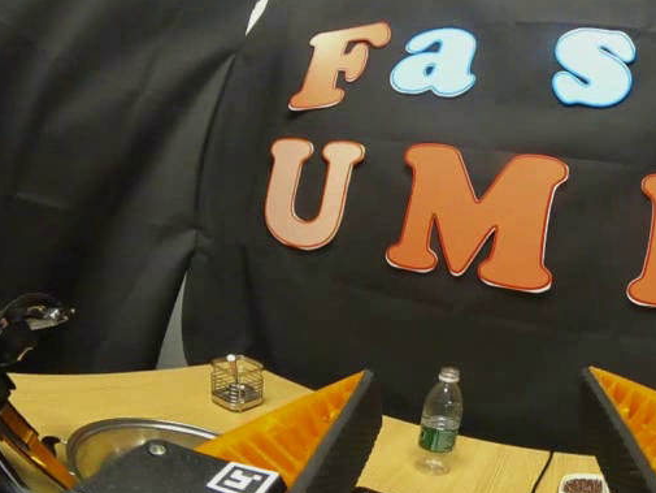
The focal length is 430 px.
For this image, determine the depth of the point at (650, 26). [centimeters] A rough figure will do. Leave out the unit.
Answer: 63
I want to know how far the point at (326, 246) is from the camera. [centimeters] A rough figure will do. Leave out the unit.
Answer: 100
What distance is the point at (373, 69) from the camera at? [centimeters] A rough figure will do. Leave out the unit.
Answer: 101
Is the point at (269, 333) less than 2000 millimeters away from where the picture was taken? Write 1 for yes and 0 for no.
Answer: 1
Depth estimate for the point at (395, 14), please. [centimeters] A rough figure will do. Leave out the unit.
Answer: 103
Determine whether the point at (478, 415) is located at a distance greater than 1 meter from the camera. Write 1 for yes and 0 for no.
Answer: 0
